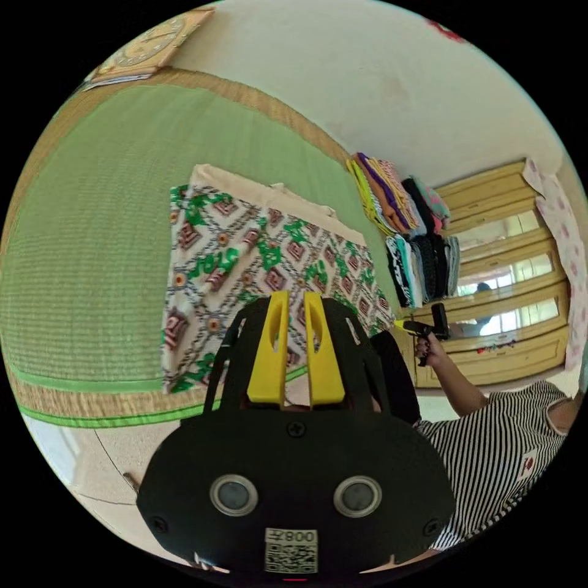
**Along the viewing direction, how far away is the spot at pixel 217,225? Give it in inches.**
11.3

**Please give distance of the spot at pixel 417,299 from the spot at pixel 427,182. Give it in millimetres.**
1316

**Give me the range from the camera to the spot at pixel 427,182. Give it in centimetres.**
116.8

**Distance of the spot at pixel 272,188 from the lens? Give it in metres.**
0.398

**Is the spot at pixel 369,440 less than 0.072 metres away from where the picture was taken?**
yes

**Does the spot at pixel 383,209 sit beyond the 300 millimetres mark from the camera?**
yes

